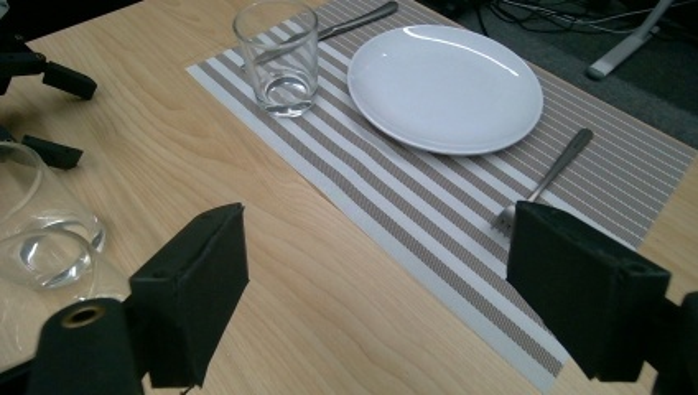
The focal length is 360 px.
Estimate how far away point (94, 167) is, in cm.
32.2
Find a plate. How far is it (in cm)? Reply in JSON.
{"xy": [445, 86], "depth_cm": 38.9}
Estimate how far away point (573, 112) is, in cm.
38.0
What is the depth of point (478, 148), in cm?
32.5
